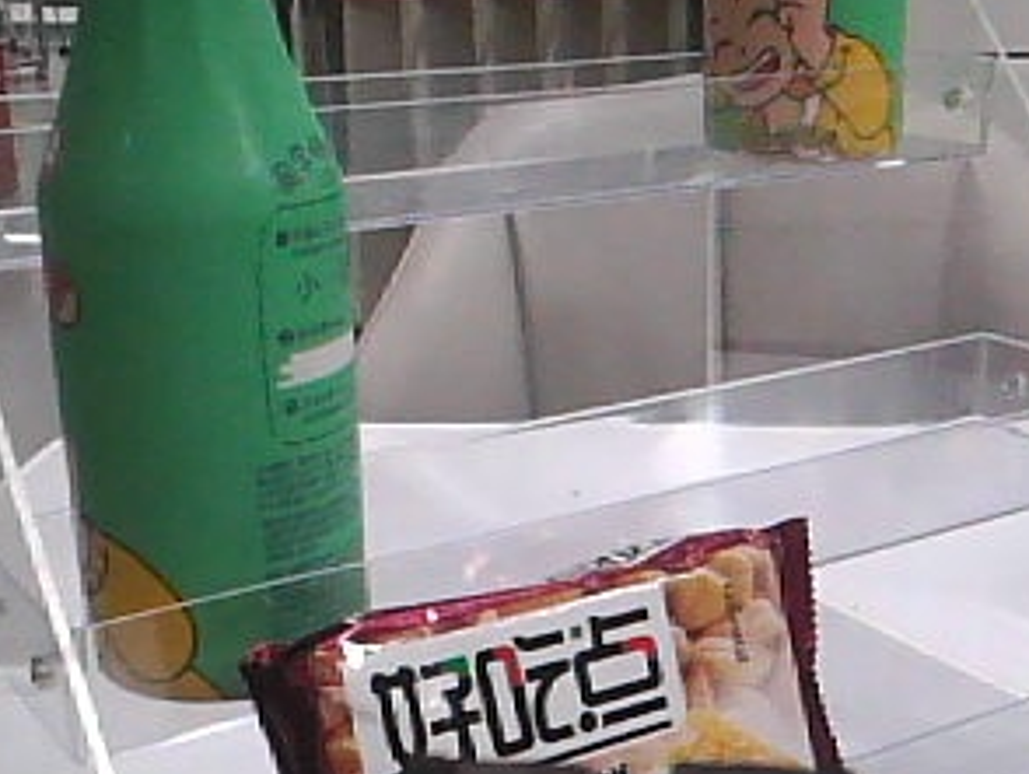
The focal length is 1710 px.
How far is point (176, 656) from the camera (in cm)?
37.4
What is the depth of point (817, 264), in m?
1.09
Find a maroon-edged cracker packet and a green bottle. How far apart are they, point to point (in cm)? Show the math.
Maroon-edged cracker packet: pixel (561, 698), depth ≈ 37.3 cm
Green bottle: pixel (194, 264), depth ≈ 35.3 cm
Gap in the image plane ≈ 11.8 cm
Depth gap = 37.3 - 35.3 = 2.0 cm
Straight-line distance = sqrt(gap in the image plane^2 + depth gap^2) = sqrt(11.8^2 + 2.0^2) = 12.0 cm
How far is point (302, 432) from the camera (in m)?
0.38
